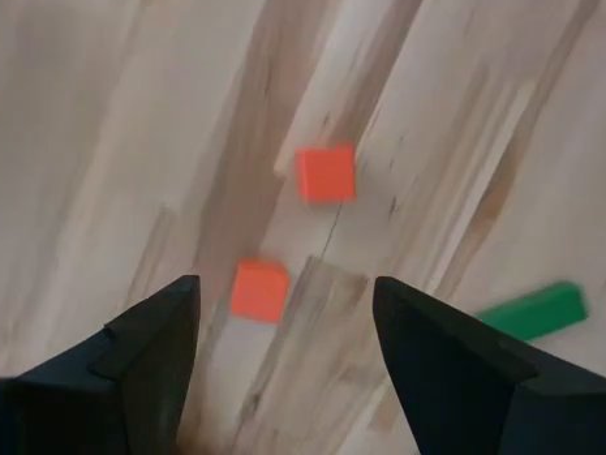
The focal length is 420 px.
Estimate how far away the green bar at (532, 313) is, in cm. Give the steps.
True span ≈ 2.8 cm
Endpoints: (526, 295), (541, 336)
Span in the image = sqrt((541 - 526)^2 + (336 - 295)^2) = 44 px
Depth = focal length * true span / span in the image = 420 * 2.8 / 44 = 26.7 cm
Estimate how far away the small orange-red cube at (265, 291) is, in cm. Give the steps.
True span ≈ 3.2 cm
Endpoints: (234, 286), (286, 295)
Span in the image = sqrt((286 - 234)^2 + (295 - 286)^2) = 53 px
Depth = focal length * true span / span in the image = 420 * 3.2 / 53 = 25.4 cm
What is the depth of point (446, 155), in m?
0.270
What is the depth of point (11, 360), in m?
0.281
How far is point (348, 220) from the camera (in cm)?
27.4
